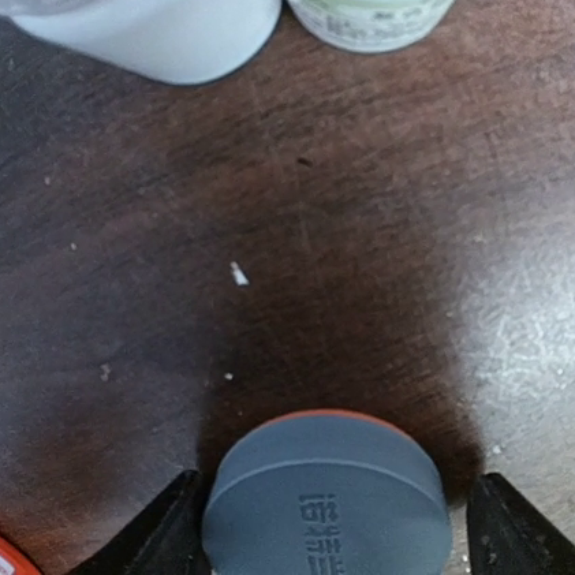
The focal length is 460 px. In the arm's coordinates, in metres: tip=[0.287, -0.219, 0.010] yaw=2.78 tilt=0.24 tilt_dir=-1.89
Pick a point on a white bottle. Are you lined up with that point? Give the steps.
White bottle: pixel (171, 0)
Going straight down, the gripper lands at: (342, 499)
Gap right in the picture ≈ -0.017 m
Gap up in the picture ≈ 0.089 m
Picture right, in the arm's axes = (cos(yaw), sin(yaw)) = (cos(2.78), sin(2.78)) = (-0.935, 0.354)
Picture up, in the arm's axes = (-sin(yaw), cos(yaw)) = (-0.354, -0.935)
Move = gap right × picture right + gap up × picture up = -0.017 × (-0.935, 0.354) + 0.089 × (-0.354, -0.935) = (-0.016, -0.089) m
New position = tip + move = (0.287, -0.219) + (-0.016, -0.089) = (0.271, -0.308) m
Distance to move = √((-0.016)² + (-0.089)²) = 0.090 m
Lined up (within 0.02 m)? 0.090 ≥ 0.02, so no
